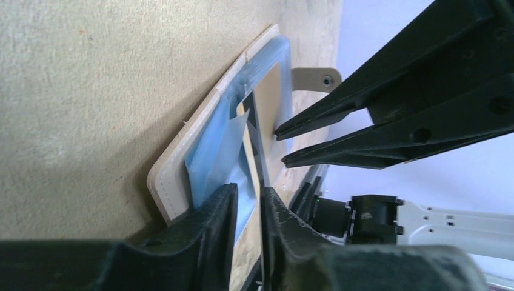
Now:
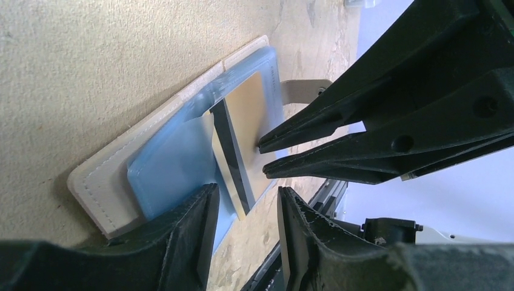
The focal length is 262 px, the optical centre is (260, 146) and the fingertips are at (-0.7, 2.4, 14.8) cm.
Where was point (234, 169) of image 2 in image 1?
[257, 158]
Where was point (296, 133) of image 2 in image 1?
[315, 121]
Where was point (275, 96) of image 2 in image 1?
[287, 85]
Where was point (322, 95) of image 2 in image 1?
[340, 85]
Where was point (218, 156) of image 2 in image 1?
[247, 146]
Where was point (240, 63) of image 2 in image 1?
[259, 54]
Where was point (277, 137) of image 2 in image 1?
[296, 125]
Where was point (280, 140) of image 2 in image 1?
[299, 128]
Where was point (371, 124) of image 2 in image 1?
[376, 112]
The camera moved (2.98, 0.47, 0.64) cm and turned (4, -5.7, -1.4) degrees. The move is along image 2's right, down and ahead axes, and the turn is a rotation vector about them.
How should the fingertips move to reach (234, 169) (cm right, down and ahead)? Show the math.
Same point in image 1: (257, 158)
Lens distortion: small
With the camera's turn undone = (257, 158) rotated by (-4, 5.7, 1.4) degrees = (283, 177)
Shift in x = 283 - 234 = 49 px
Pixels from centre = 283 - 260 = 23 px
Depth = (focal length · move right - pixels from centre · move ahead) / shift = (262 · 2.98 - 23 · 0.64) / 49 = (780.76 - 14.72) / 49 = 766.04 / 49 = 15.6 cm
Right of the camera = (x - centre x) · depth / focal length = (234 - 260) · 15.6 / 262 = -1.5 cm
Down from the camera = (y - centre y) · depth / focal length = (169 - 146) · 15.6 / 262 = 1.4 cm
Offset = (right, down, depth) - fingertips = (-1.5, 1.4, 15.6) - (-0.7, 2.4, 14.8) = (-0.8, -1.0, 0.8) cm
Between the fingers? maybe
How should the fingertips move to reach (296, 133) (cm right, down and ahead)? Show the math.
Same point in image 1: (315, 121)
Lens distortion: small
With the camera's turn undone = (315, 121) rotated by (-4, 5.7, 1.4) degrees = (343, 141)
Shift in x = 343 - 296 = 47 px
Pixels from centre = 343 - 260 = 83 px
Depth = (focal length · move right - pixels from centre · move ahead) / shift = (262 · 2.98 - 83 · 0.64) / 47 = (780.76 - 53.12) / 47 = 727.64 / 47 = 15.5 cm
Right of the camera = (x - centre x) · depth / focal length = (296 - 260) · 15.5 / 262 = 2.1 cm
Down from the camera = (y - centre y) · depth / focal length = (133 - 146) · 15.5 / 262 = -0.8 cm
Offset = (right, down, depth) - fingertips = (2.1, -0.8, 15.5) - (-0.7, 2.4, 14.8) = (2.8, -3.2, 0.7) cm
Between the fingers? no
